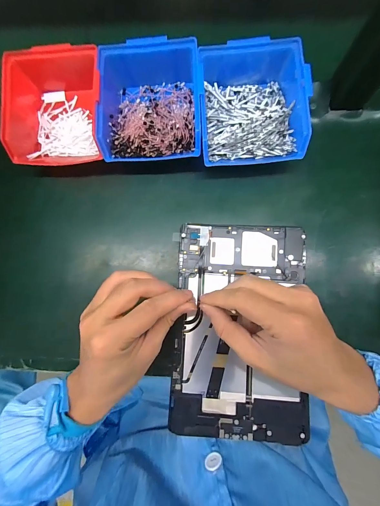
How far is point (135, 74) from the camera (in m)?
0.292
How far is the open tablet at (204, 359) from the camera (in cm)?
29.6
